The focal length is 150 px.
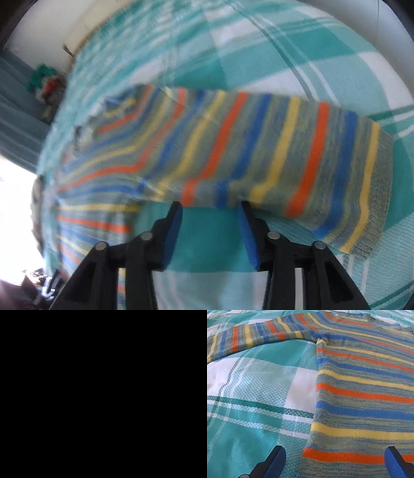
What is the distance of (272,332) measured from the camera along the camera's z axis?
0.833 feet

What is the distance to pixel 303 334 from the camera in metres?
0.247

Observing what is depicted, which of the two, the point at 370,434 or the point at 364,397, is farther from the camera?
the point at 364,397

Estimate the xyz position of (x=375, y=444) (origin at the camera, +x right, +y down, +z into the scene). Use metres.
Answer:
(0.061, 0.048, 0.125)

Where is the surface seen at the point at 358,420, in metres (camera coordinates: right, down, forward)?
(0.049, 0.027, 0.143)

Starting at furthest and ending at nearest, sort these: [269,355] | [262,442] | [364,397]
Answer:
[269,355], [364,397], [262,442]

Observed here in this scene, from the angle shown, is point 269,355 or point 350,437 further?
point 269,355

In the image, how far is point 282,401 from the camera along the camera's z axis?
158 millimetres

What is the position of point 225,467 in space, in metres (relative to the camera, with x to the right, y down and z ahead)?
(-0.079, 0.061, 0.104)

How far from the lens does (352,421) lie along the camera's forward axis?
142 millimetres

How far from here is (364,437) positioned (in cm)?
13.0

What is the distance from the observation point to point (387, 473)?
10.4cm

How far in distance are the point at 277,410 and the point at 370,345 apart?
0.660ft

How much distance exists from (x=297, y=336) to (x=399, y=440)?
22.2cm

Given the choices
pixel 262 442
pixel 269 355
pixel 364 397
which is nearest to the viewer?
pixel 262 442

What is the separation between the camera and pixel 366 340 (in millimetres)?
256

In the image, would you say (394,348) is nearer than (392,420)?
No

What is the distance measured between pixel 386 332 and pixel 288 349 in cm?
24.0

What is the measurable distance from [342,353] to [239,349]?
16.9cm

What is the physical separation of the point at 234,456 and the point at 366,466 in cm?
11.9

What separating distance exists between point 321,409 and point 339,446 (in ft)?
0.140

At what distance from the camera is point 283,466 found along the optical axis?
102 mm

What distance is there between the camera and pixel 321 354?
0.700ft
